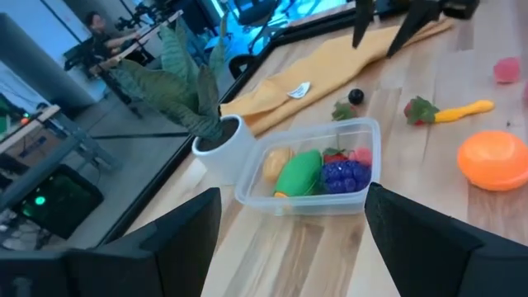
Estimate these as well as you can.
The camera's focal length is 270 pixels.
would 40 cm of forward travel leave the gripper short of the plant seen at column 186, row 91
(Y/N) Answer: N
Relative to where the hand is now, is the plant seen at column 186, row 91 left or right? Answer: Left
